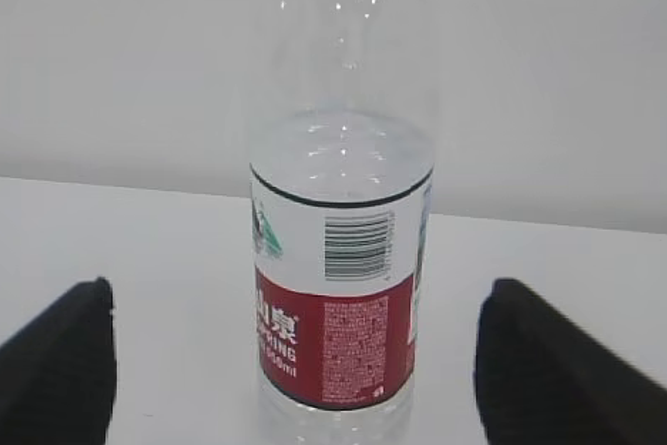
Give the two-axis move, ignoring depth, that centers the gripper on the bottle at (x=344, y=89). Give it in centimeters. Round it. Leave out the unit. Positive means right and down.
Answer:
2, -1
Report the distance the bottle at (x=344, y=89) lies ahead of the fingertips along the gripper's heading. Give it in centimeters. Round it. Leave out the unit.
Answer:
10
